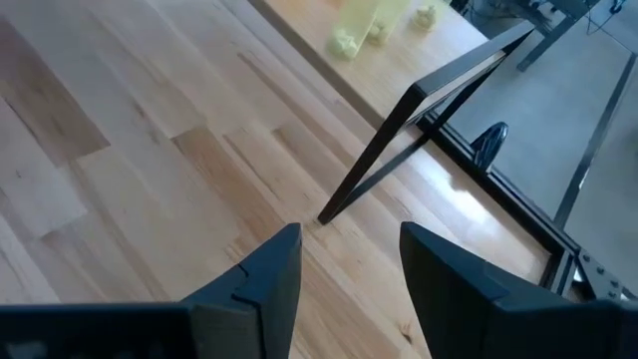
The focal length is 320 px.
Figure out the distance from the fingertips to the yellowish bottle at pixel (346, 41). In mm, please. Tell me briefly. The yellowish bottle at pixel (346, 41) is located 157mm from the end effector's fingertips.
